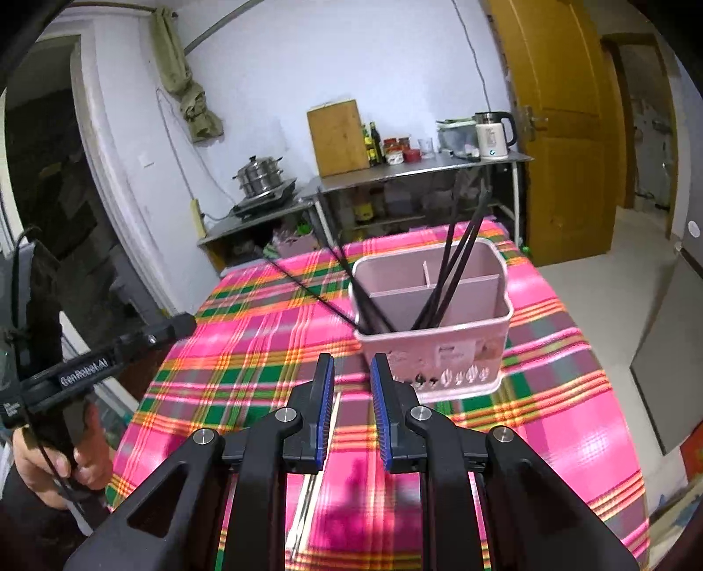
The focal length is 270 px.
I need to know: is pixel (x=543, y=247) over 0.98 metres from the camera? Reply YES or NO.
YES

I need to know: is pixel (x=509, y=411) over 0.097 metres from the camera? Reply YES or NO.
YES

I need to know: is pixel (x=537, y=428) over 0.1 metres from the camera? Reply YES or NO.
YES

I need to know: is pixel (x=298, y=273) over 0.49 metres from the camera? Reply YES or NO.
YES

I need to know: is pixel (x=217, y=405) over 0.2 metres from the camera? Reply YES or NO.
YES

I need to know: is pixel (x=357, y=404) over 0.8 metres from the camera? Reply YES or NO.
NO

